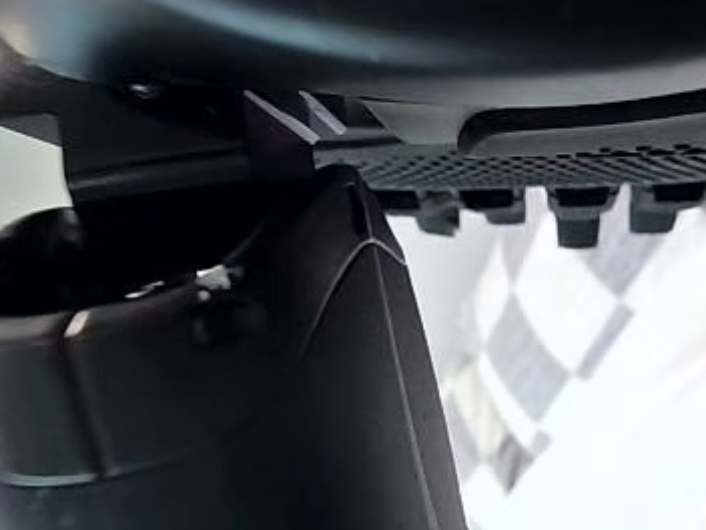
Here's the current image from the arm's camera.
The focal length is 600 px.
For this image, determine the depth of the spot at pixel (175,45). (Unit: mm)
About 58 mm.

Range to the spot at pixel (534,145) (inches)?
Its depth is about 2.8 in.

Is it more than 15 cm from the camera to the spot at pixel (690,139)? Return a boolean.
False

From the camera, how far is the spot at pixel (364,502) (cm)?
Roughly 6.5 cm.

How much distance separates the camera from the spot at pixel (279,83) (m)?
Somewhere near 0.060 m.

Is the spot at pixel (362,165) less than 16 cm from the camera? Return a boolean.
True

